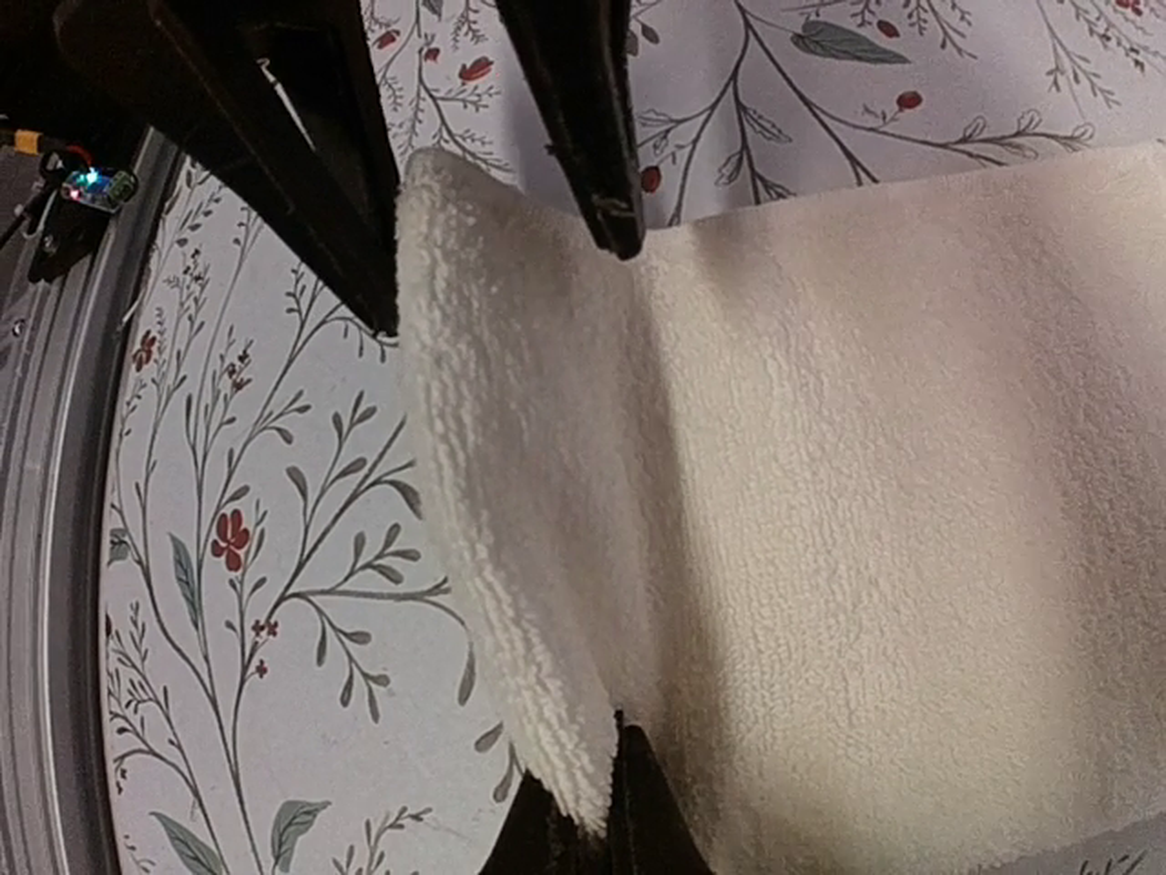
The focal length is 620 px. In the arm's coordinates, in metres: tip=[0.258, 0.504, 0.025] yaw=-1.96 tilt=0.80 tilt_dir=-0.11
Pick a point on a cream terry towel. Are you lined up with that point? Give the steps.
Cream terry towel: at (795, 487)
Spot straight below the gripper: (615, 737)
Error right in the image ≈ 0.036 m
Error up in the image ≈ 0.044 m
Image right, in the arm's axes = (cos(yaw), sin(yaw)) = (cos(-1.96), sin(-1.96)) = (-0.379, -0.925)
Image up, in the arm's axes = (-sin(yaw), cos(yaw)) = (0.925, -0.379)
Move = error right × image right + error up × image up = 0.036 × (-0.379, -0.925) + 0.044 × (0.925, -0.379) = (0.027, -0.050) m
Target = tip + move = (0.258, 0.504) + (0.027, -0.050) = (0.285, 0.454) m
Length of the move = √(0.027² + (-0.050)²) = 0.057 m
Lined up (within 0.02 m)? 0.057 ≥ 0.02, so no
